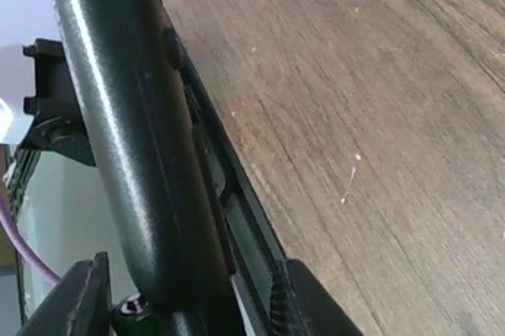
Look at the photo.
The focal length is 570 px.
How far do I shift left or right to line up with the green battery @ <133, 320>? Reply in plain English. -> I need to move sideways to line up with the green battery @ <133, 320>, and the move is 0.4 inches to the left.
